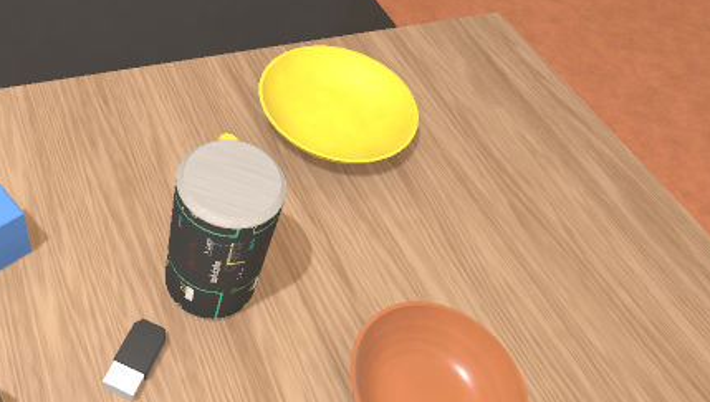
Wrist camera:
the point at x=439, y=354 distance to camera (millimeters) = 482
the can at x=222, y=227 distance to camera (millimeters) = 360
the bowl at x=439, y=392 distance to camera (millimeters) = 468
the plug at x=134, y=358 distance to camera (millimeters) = 405
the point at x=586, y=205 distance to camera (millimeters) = 625
